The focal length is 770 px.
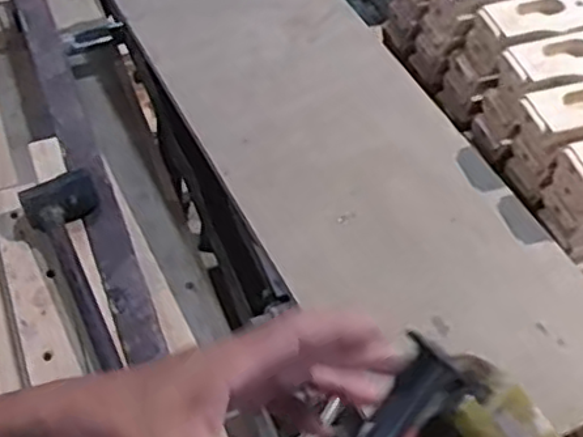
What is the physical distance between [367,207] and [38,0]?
1.954 feet

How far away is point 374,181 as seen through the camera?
0.87m

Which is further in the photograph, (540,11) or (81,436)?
(540,11)

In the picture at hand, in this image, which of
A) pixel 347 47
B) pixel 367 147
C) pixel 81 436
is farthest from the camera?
pixel 347 47

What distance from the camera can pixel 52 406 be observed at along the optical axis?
1.257 feet

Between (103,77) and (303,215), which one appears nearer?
(303,215)

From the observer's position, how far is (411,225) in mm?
832

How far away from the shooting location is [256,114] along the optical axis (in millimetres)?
919

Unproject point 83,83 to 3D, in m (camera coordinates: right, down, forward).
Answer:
(-0.298, -0.194, 1.096)

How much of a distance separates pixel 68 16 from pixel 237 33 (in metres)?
0.33

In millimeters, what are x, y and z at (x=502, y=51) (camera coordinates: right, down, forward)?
(233, -184, 913)

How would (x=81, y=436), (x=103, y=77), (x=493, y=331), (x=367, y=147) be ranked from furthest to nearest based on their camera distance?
1. (x=103, y=77)
2. (x=367, y=147)
3. (x=493, y=331)
4. (x=81, y=436)

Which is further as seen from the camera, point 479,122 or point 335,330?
point 479,122

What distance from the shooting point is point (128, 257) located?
0.81 meters

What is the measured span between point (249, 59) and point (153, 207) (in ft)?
0.72

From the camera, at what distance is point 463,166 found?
2.897ft

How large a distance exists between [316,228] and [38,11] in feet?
1.84

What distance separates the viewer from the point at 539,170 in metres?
0.88

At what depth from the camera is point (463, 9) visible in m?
0.96

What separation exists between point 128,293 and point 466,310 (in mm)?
340

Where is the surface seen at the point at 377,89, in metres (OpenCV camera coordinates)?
(0.098, -0.150, 0.940)

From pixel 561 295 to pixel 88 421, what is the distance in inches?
22.00

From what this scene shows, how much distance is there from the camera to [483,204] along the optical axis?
0.85m
